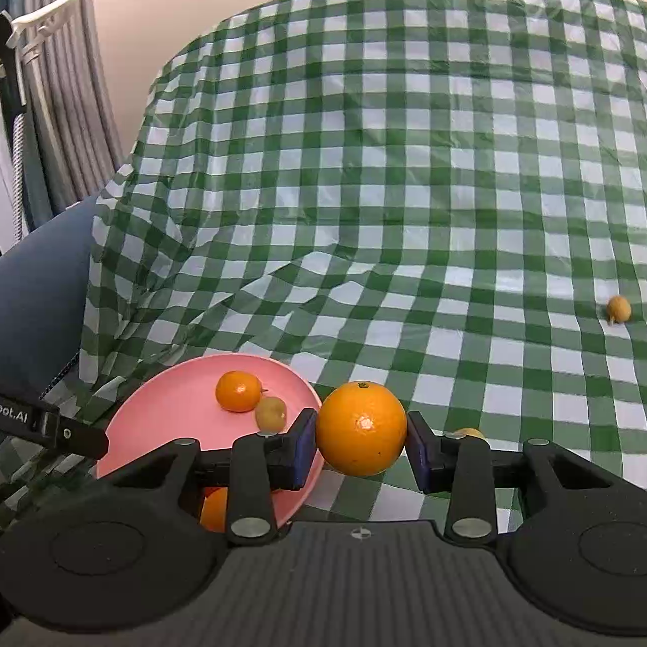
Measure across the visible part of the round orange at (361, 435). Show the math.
Actual size ≈ 3.5 cm
Edge pixels: (361, 381), (361, 476)
Size in the image = 476 − 381 = 95 px
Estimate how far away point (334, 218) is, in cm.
50.7
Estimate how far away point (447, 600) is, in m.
0.040
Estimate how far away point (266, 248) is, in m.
0.504
